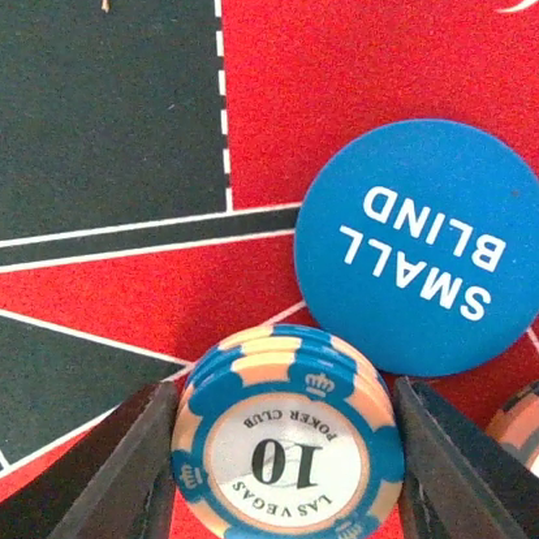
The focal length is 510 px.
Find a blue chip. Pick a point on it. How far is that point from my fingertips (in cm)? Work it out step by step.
Where the fingertips would meet: at (284, 411), depth ≈ 9.5 cm
Blue chip: at (425, 246), depth ≈ 9.4 cm
Forward = object depth - fingertip depth = 9.4 - 9.5 = -0.1 cm
Right of the fingertips ≈ 2.6 cm
Down from the fingertips ≈ -3.1 cm
Straight-line distance = sqrt(forward^2 + right^2 + down^2) = sqrt((-0.1)^2 + 2.6^2 + (-3.1)^2) = 4.0 cm
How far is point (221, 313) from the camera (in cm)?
9.9
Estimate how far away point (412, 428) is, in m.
0.08
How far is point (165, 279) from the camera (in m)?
0.10
